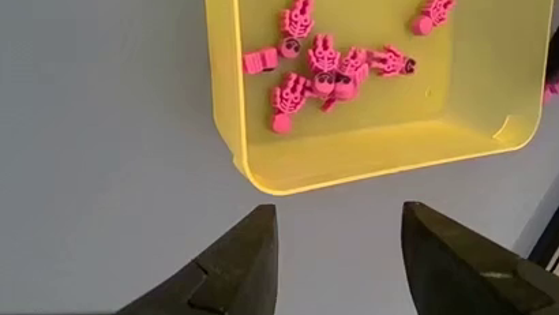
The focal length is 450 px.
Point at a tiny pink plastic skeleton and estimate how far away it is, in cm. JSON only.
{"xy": [289, 94], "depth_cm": 24.6}
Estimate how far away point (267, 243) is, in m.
0.087
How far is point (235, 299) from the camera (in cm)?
6.3
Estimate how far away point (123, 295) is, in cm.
24.3
